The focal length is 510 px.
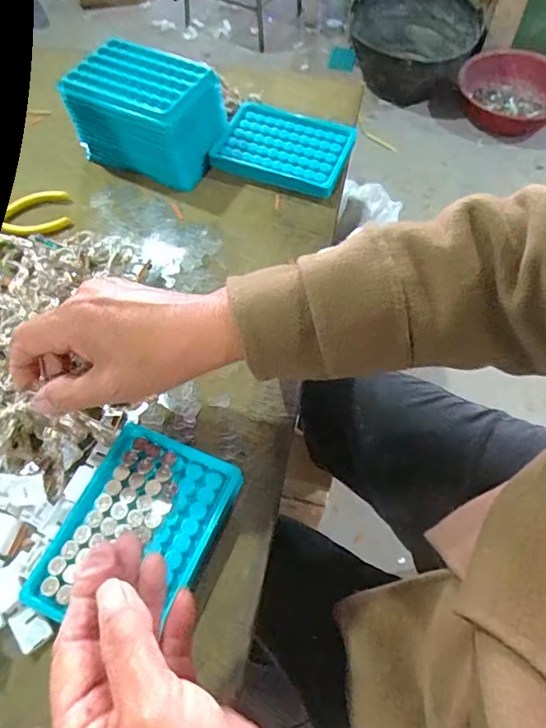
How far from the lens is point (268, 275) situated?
30.2 centimetres

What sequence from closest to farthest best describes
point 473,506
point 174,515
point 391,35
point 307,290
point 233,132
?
point 307,290
point 174,515
point 473,506
point 233,132
point 391,35

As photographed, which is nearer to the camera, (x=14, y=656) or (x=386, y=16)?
(x=14, y=656)

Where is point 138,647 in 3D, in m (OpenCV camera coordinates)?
(-0.054, 0.114, 0.203)

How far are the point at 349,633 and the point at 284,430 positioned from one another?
177 millimetres

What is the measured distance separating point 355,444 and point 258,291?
0.226m

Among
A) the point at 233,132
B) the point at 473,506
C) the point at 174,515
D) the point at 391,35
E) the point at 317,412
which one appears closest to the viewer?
the point at 174,515

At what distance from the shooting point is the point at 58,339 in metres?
0.281

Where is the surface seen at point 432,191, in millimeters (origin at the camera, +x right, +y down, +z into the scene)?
(489, -529, 1543)

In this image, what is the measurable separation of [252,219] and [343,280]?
233 millimetres

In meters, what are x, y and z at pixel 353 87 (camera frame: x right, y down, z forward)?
(0.093, -0.316, 0.577)

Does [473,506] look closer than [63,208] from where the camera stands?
Yes

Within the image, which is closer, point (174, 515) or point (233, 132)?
point (174, 515)

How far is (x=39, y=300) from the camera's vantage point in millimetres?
377

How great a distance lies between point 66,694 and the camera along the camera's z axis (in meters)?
0.207

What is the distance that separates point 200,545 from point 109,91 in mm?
405

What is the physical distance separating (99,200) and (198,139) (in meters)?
0.116

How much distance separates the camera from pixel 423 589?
388 millimetres

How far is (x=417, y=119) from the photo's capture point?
1695 mm

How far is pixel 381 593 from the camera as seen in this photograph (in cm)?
40.4

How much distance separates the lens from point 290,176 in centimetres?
50.1

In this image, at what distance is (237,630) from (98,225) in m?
0.377

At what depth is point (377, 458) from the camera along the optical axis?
0.468 metres
